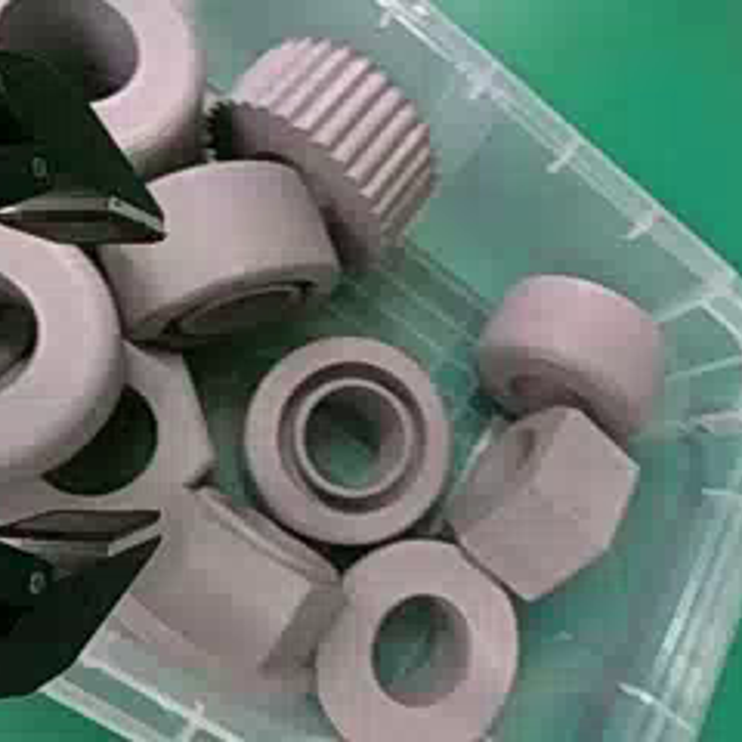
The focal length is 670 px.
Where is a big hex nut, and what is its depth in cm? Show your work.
Pixel: (536, 517)
Opposite edges: (482, 564), (608, 437)
Span in pixels = sqrt((608 - 482)^2 + (564 - 437)^2) = 179 px
True span ≈ 8.7 cm
Distance from the camera = focal length * true span / span in pixels = 670 * 8.7 / 179 = 32.6 cm
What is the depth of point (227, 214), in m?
0.266
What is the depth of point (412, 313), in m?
0.399
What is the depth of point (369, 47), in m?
0.296
